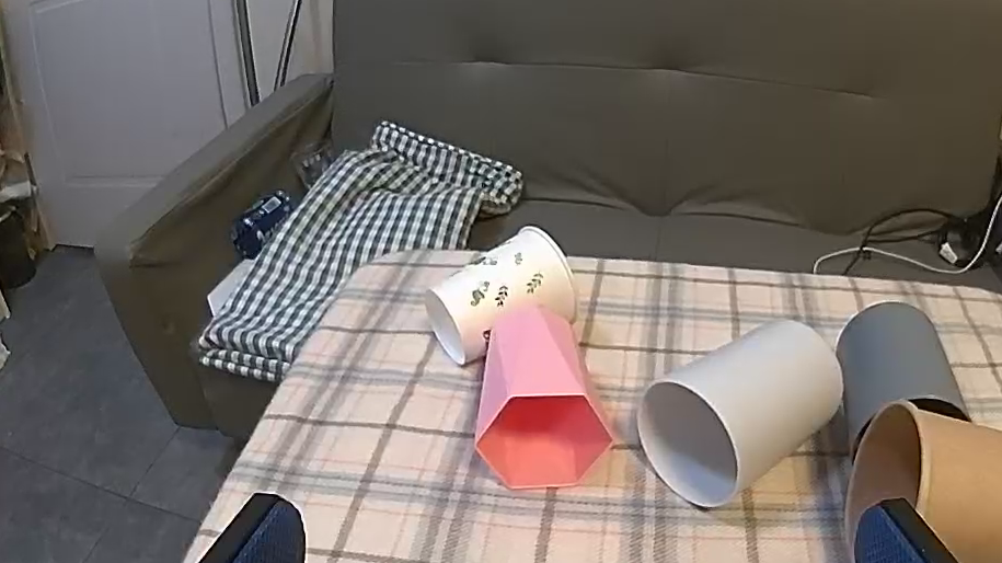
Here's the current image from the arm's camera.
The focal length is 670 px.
Operator: How long is it, the plain white cup at (739, 393)?
(A) 0.117 m (B) 0.218 m
Robot: (A)
Operator: I'm wondering whether the plain white cup at (739, 393) is less wide than 0.1 m.
(A) No (B) Yes
Robot: (B)
Operator: Seen from the camera, which is farther off, the plain white cup at (739, 393) or the brown paper cup at (982, 487)?
(A) the plain white cup (B) the brown paper cup
Robot: (A)
Operator: Could you tell me the width of the pink hexagonal cup at (544, 433)?
(A) 0.089 m (B) 0.057 m
Robot: (B)
